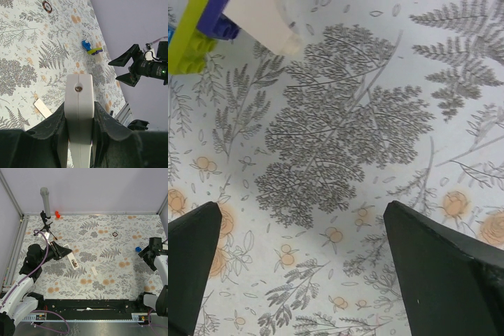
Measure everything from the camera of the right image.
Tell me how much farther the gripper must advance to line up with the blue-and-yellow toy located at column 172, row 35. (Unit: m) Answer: 0.109 m
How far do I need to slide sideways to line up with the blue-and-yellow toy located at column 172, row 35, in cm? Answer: 8.4 cm left
